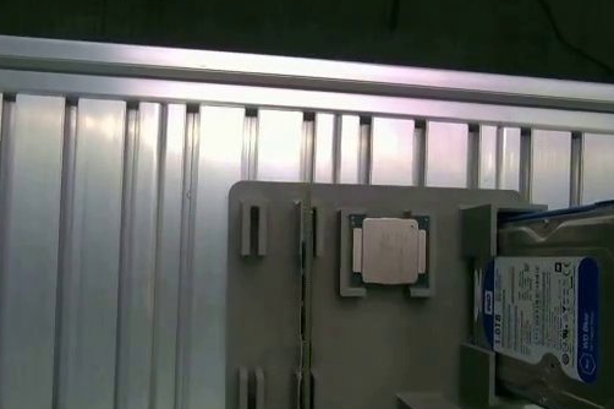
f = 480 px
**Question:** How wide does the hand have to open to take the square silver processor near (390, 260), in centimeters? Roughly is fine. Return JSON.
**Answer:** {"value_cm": 4}

